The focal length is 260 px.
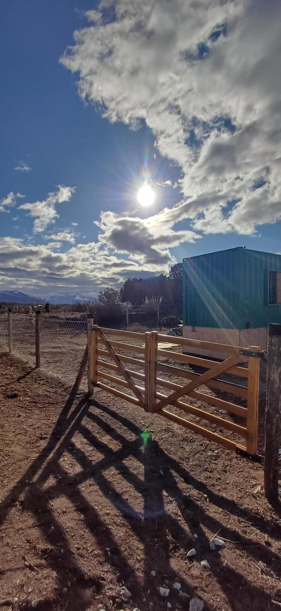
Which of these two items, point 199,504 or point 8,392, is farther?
point 8,392

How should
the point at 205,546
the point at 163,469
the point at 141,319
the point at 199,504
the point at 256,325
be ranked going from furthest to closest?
the point at 141,319, the point at 256,325, the point at 163,469, the point at 199,504, the point at 205,546

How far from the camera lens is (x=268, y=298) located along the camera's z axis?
31.8ft

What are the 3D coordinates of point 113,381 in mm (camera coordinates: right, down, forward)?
(-510, 1430, 4879)

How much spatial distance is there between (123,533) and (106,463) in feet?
3.32

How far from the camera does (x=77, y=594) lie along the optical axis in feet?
5.60

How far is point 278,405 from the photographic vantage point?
2592 millimetres

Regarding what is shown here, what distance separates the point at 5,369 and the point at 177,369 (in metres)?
5.46

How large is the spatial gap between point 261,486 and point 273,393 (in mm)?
1095

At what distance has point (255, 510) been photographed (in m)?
2.48

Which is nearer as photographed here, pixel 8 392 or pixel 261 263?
pixel 8 392

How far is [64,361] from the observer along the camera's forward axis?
863cm

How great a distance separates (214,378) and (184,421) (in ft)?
2.68

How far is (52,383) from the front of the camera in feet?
20.1

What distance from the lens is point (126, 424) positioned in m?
4.25

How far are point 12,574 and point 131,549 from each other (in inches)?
33.8

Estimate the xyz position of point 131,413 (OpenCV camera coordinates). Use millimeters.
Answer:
(-170, 1941, 4676)

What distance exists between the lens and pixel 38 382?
612 cm

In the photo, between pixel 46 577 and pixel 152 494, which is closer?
pixel 46 577

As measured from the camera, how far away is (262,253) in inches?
371

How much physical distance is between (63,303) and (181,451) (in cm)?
3835

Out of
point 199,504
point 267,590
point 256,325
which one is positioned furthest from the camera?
point 256,325

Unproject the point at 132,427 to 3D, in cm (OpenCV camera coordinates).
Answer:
(-12, 195, 415)
